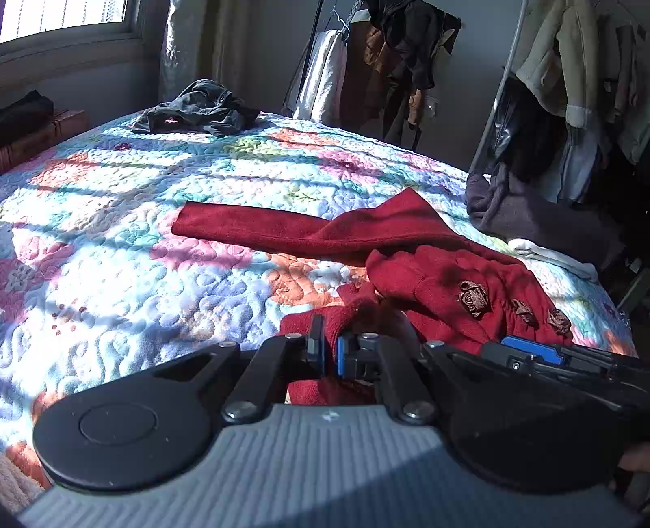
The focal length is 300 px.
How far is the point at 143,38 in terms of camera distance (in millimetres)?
894

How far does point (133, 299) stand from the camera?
27.1 centimetres

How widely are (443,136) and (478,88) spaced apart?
0.904 feet

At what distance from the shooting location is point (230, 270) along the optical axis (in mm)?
338

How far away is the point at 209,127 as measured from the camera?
2.168 feet

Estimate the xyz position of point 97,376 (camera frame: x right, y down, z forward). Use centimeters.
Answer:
(-20.3, 10.9, 19.3)

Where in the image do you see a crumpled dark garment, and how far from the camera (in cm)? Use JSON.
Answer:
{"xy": [195, 108], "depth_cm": 69.4}

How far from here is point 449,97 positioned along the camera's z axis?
3.501 ft

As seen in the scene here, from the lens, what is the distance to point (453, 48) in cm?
98.3

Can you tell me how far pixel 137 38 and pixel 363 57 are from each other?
0.98 meters

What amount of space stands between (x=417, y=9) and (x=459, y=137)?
56.9 centimetres

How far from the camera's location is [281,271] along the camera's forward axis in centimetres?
35.7

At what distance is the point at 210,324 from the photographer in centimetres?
27.6

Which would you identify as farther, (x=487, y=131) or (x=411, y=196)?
(x=487, y=131)

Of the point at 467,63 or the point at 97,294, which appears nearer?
the point at 97,294

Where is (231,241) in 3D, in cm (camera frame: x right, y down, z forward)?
(-12.5, -1.4, 37.6)

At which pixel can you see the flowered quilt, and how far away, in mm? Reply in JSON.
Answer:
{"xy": [142, 252], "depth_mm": 327}

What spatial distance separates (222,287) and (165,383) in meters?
0.26

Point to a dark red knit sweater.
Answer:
(447,280)

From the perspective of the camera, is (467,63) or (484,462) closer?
(484,462)
